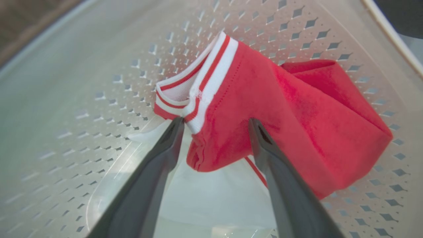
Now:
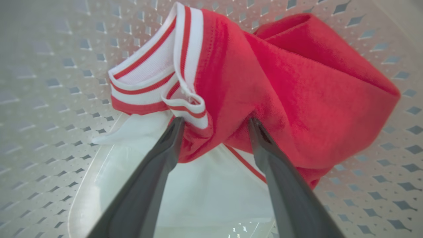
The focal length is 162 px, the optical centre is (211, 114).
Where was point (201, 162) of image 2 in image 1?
[215, 170]
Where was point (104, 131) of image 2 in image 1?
[138, 128]
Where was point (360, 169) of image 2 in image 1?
[350, 198]
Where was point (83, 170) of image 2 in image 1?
[112, 159]
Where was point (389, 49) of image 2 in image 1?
[386, 104]
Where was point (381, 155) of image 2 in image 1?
[369, 189]
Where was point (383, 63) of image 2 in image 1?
[380, 114]
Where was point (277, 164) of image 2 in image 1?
on the gripper
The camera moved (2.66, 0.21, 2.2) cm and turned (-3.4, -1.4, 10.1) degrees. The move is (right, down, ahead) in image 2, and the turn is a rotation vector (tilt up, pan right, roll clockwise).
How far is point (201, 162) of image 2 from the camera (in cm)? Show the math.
Same point in image 1: (215, 170)
Lens distortion: small
Without the rotation = (215, 170) rotated by (3.4, 1.4, -10.1) degrees = (228, 158)
Disparity in x = 228 - 201 = 27 px
Pixels from centre = 228 - 211 = 17 px
Depth = (focal length × move right - pixels from centre × move ahead) / disparity = (162 × 2.66 - 17 × 2.2) / 27 = (430.92 - 37.4) / 27 = 393.52 / 27 = 14.6 cm
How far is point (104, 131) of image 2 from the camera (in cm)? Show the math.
Same point in image 1: (138, 128)
Lens distortion: small
Without the rotation = (138, 128) rotated by (3.4, 1.4, -10.1) degrees = (146, 130)
Disparity in x = 146 - 104 = 42 px
Pixels from centre = 146 - 211 = -65 px
Depth = (focal length × move right - pixels from centre × move ahead) / disparity = (162 × 2.66 - (-65) × 2.2) / 42 = (430.92 - (-143)) / 42 = 573.92 / 42 = 13.7 cm
